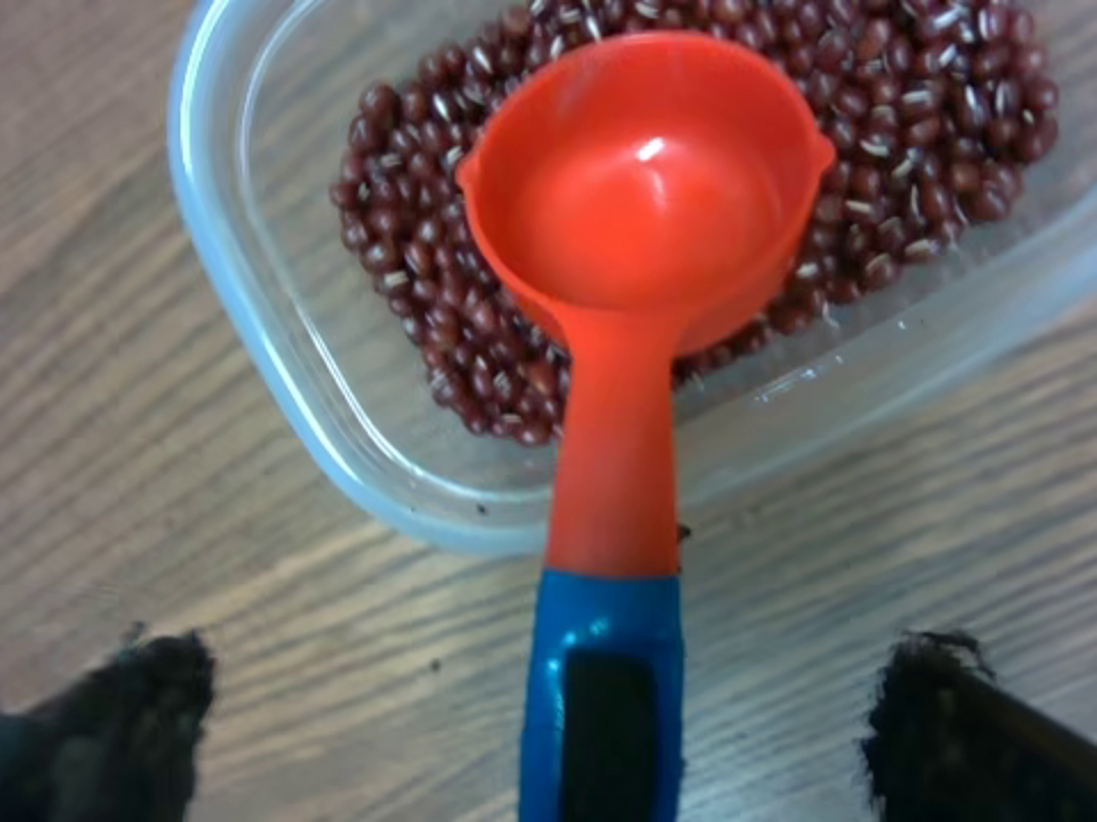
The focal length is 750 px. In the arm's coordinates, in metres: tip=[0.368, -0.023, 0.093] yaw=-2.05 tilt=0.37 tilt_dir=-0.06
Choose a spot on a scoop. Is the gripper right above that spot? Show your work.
Scoop: pixel (645, 163)
Where the gripper would land: (563, 644)
Error right in the image ≈ 0.008 m
Error up in the image ≈ 0.081 m
Image right, in the arm's axes = (cos(yaw), sin(yaw)) = (cos(-2.05), sin(-2.05)) = (-0.461, -0.887)
Image up, in the arm's axes = (-sin(yaw), cos(yaw)) = (0.887, -0.461)
Move = error right * image right + error up * image up = 0.008 * (-0.461, -0.887) + 0.081 * (0.887, -0.461) = (0.068, -0.044) m
New position = tip + move = (0.368, -0.023) + (0.068, -0.044) = (0.436, -0.067) m
Length of the move = sqrt(0.068^2 + (-0.044)^2) = 0.081 m
Lined up (within 0.02 m)? 0.081 >= 0.02, so no
